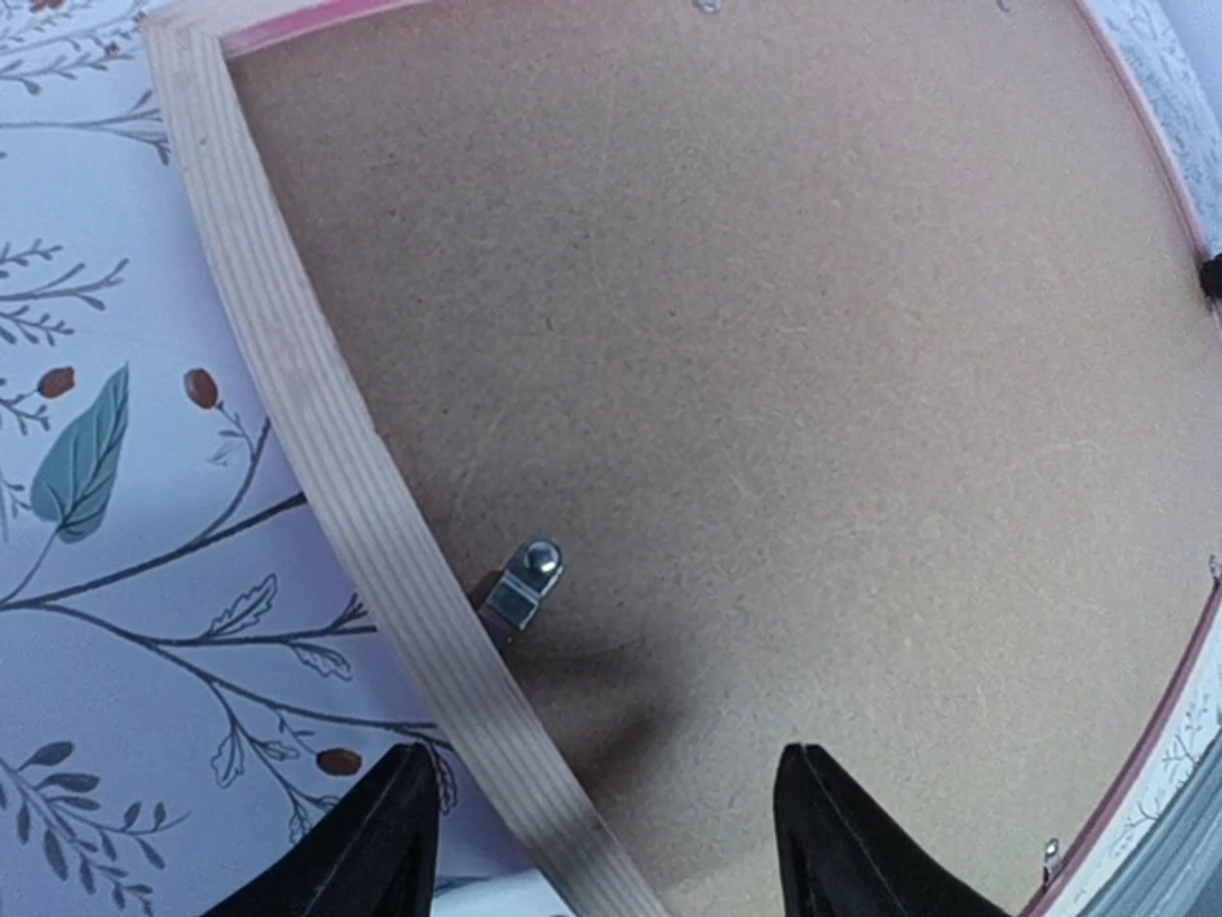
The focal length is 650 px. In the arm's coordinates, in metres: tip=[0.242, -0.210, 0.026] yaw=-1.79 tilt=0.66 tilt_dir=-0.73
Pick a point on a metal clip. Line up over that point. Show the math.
Metal clip: pixel (531, 572)
Where the gripper would land: (580, 752)
Error right in the image ≈ -0.008 m
Error up in the image ≈ 0.033 m
Image right, in the arm's axes = (cos(yaw), sin(yaw)) = (cos(-1.79), sin(-1.79)) = (-0.217, -0.976)
Image up, in the arm's axes = (-sin(yaw), cos(yaw)) = (0.976, -0.217)
Move = error right · image right + error up · image up = -0.008 · (-0.217, -0.976) + 0.033 · (0.976, -0.217) = (0.034, 0.001) m
New position = tip + move = (0.242, -0.210) + (0.034, 0.001) = (0.276, -0.209) m
Distance to move = √(0.034² + 0.001²) = 0.034 m
Lined up before moving (within 0.02 m)? 0.034 ≥ 0.02, so no
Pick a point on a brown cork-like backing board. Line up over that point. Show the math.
Brown cork-like backing board: pixel (795, 306)
Where the gripper would land: (580, 752)
Error right in the image ≈ 0.048 m
Error up in the image ≈ 0.087 m
Image right, in the arm's axes = (cos(yaw), sin(yaw)) = (cos(-1.79), sin(-1.79)) = (-0.217, -0.976)
Image up, in the arm's axes = (-sin(yaw), cos(yaw)) = (0.976, -0.217)
Move = error right · image right + error up · image up = 0.048 · (-0.217, -0.976) + 0.087 · (0.976, -0.217) = (0.074, -0.066) m
New position = tip + move = (0.242, -0.210) + (0.074, -0.066) = (0.316, -0.276) m
Distance to move = √(0.074² + (-0.066)²) = 0.099 m
Lined up before moving (within 0.02 m)? 0.099 ≥ 0.02, so no
